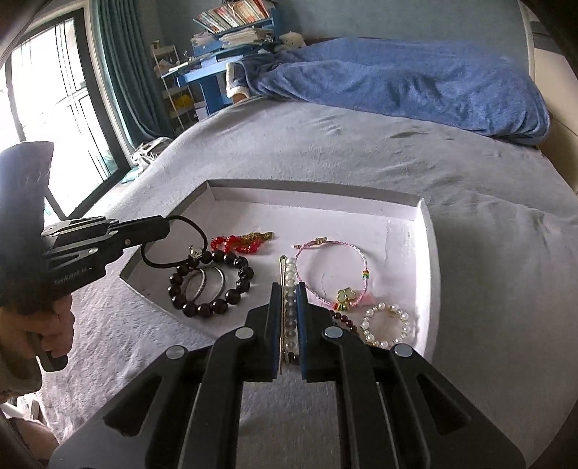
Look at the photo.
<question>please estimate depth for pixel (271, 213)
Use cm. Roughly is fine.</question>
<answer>28 cm</answer>
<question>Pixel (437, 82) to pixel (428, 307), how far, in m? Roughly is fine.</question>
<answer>0.88 m</answer>
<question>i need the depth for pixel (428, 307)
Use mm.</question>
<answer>135 mm</answer>
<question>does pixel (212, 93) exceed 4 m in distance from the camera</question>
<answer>No</answer>
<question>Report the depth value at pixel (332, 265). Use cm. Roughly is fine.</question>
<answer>21 cm</answer>
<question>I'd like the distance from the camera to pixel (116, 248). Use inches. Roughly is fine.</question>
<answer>5 in</answer>
